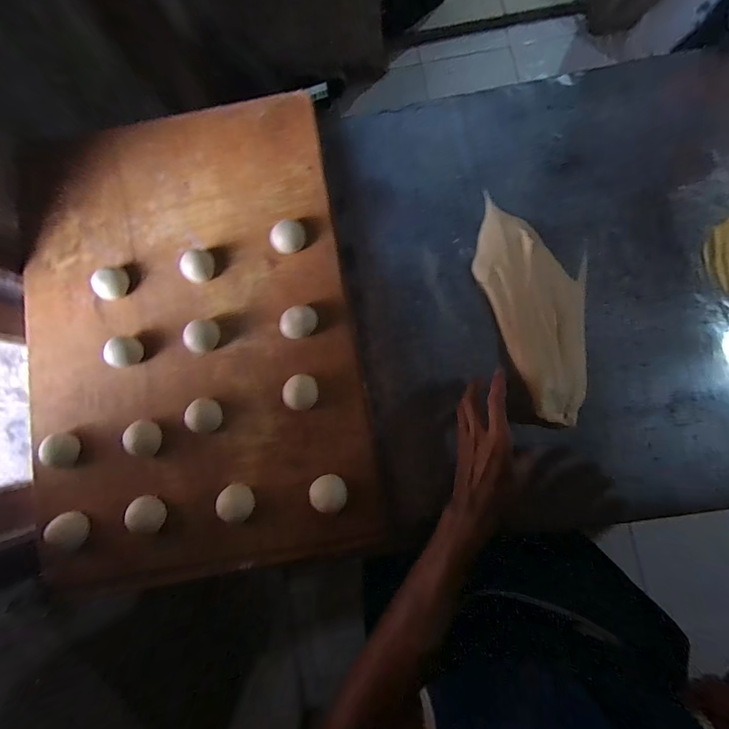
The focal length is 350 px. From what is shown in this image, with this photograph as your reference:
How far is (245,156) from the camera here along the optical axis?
1.644 feet

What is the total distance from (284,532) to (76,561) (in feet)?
0.969

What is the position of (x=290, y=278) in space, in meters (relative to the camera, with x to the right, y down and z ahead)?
(-0.099, -0.115, 0.470)

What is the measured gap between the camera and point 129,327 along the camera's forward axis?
0.468 meters

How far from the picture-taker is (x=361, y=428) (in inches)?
18.01

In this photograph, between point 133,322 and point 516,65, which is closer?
point 133,322

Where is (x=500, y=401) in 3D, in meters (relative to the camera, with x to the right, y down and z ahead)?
(0.157, 0.043, 0.407)

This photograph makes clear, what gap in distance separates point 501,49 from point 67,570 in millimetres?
2349

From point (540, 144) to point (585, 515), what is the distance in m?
0.514

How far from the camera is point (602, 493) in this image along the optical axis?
450 mm

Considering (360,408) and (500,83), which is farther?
(500,83)

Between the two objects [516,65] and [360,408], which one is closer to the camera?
[360,408]

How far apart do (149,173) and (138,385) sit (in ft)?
1.011

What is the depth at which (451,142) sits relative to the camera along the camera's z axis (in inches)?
20.57

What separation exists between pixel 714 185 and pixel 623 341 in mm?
244

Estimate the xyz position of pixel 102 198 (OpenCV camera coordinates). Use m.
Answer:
(-0.386, -0.245, 0.515)

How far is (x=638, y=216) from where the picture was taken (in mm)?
475

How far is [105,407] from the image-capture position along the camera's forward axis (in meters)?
0.472

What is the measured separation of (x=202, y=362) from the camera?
46.7 cm

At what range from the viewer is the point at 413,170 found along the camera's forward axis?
0.522m

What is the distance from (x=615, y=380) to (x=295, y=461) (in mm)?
435
